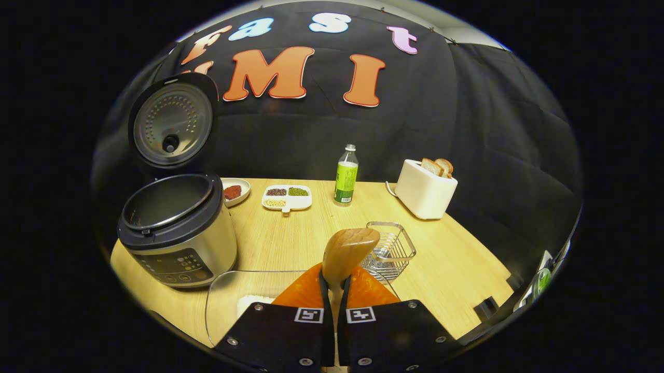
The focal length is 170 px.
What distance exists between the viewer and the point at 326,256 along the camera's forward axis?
10.6 centimetres

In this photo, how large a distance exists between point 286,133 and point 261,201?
0.333m

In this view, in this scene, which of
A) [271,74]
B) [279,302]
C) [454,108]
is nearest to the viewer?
[279,302]

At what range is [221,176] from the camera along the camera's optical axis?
0.679m

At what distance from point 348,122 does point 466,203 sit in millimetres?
731

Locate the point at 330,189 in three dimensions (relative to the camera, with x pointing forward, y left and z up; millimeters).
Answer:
(652, 11, 5)

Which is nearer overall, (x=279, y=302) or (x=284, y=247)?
(x=279, y=302)

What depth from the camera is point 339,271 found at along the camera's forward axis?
4.03 inches

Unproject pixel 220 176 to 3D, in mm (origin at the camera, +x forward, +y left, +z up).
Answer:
(676, 552, 78)

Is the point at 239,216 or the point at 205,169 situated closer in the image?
the point at 239,216

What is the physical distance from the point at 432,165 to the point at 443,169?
4.1cm

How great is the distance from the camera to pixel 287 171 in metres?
0.721

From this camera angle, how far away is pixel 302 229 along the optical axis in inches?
15.81

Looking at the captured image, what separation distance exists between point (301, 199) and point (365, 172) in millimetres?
378

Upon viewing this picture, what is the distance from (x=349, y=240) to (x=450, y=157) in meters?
0.909

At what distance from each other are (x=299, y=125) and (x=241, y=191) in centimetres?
37.8

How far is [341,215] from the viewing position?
479 millimetres

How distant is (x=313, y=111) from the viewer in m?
0.604

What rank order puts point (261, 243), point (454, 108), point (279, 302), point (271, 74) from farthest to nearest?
point (454, 108) > point (271, 74) > point (261, 243) > point (279, 302)

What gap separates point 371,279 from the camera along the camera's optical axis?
105mm

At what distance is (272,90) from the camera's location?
522 mm

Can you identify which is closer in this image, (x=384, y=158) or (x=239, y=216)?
(x=239, y=216)

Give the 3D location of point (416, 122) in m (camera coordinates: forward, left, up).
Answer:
(0.664, -0.401, 0.374)
